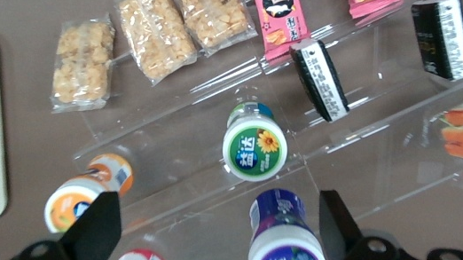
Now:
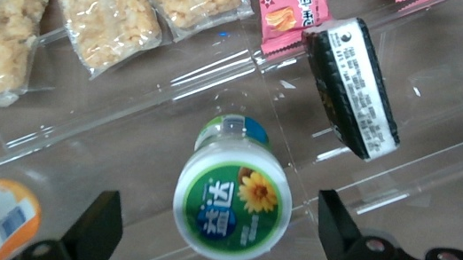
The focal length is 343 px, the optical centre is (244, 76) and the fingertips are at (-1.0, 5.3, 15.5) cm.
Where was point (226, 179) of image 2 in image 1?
[250, 136]
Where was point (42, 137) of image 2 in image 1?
[119, 128]
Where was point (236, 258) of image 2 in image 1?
[259, 179]
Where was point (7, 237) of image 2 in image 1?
[121, 185]
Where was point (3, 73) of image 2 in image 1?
[97, 86]
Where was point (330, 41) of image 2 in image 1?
[303, 55]
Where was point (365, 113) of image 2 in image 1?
[327, 94]
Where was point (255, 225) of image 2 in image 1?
[267, 160]
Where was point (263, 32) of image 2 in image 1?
[265, 46]
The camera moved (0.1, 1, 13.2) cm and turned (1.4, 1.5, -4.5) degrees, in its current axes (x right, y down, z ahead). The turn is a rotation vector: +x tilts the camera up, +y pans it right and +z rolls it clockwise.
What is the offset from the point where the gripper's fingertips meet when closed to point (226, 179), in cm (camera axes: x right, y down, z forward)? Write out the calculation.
Match in image 1: (250, 136)
Lens distortion: small, but the shift is too small to rely on once the turn is undone
Depth by eye ≈ 15.4 cm
Right of the camera = (x - centre x) × depth / focal length = (226 - 244) × 15.4 / 343 = -0.8 cm
Down from the camera = (y - centre y) × depth / focal length = (179 - 76) × 15.4 / 343 = 4.6 cm
From the fingertips = (right, down, depth) - fingertips = (-0.8, 4.6, 15.4) - (-1.0, 5.3, 15.5) = (0.2, -0.7, -0.1) cm
Would the fingertips close on that exact spot? yes
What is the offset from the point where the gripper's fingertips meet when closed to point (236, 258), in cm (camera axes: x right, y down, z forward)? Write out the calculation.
Match in image 1: (259, 179)
Lens distortion: small
Corrected for the turn = (259, 179) rotated by (-1.4, -1.5, 4.5) degrees = (242, 189)
Disparity in y = 189 - 258 = -69 px
Pixels from centre = 189 - 76 = 113 px
Depth = (focal length × move down - pixels from centre × move ahead) / disparity = (343 × 1 - 113 × 13.2) / (-69) = (343 - 1491.6) / (-69) = -1148.6 / (-69) = 16.6 cm
Right of the camera = (x - centre x) × depth / focal length = (236 - 244) × 16.6 / 343 = -0.4 cm
Down from the camera = (y - centre y) × depth / focal length = (258 - 76) × 16.6 / 343 = 8.8 cm
From the fingertips = (right, down, depth) - fingertips = (-0.4, 8.8, 16.6) - (-1.0, 5.3, 15.5) = (0.6, 3.5, 1.1) cm
Would the fingertips close on that exact spot? no
